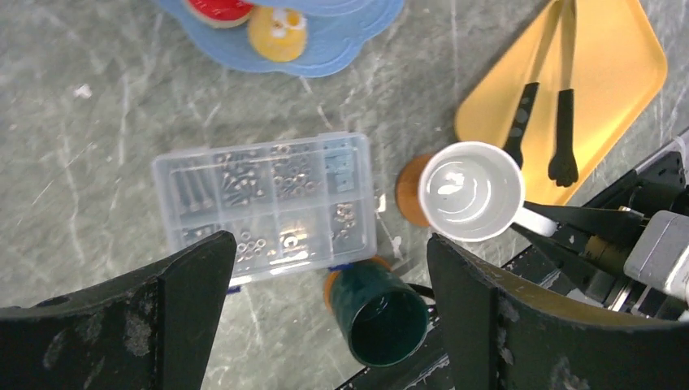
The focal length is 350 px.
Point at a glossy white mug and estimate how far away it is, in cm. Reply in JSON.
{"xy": [472, 188], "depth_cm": 34.5}
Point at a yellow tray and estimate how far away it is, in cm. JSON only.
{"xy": [621, 62], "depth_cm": 48.1}
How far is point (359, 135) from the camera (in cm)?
34.9
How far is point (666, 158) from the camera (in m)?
0.545
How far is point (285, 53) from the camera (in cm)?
32.7
